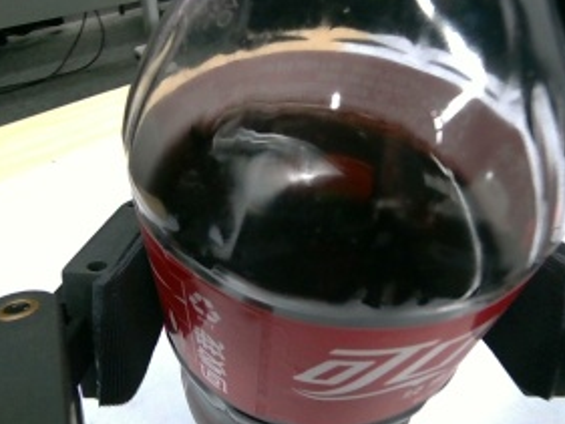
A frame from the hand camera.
The range from the camera to the spot at pixel (194, 364) is 8.1 centimeters.
Of the spot at pixel (352, 394) and the spot at pixel (27, 41), the one sitting further away is the spot at pixel (27, 41).
In camera coordinates, the bottle at (346, 228) has a depth of 5.9 centimeters.
The depth of the spot at pixel (477, 169) is 6.1 centimeters.
The spot at pixel (9, 203) is at a depth of 26.6 centimeters.
